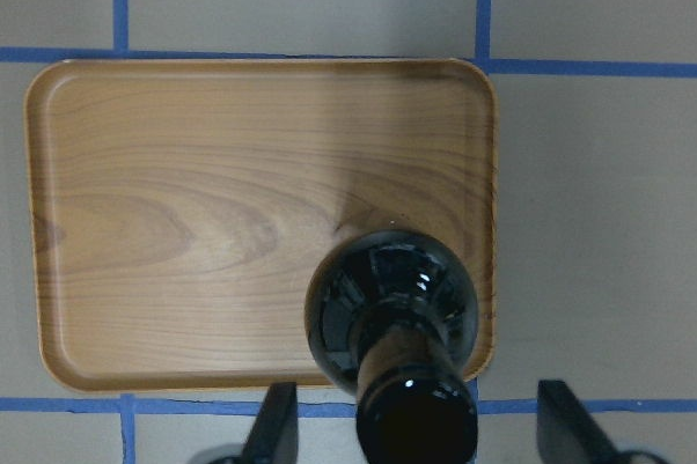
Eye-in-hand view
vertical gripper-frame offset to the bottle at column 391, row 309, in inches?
up: 0.7 in

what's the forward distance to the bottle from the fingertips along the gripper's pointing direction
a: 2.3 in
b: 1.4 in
b

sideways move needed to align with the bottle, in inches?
left: 0.2 in

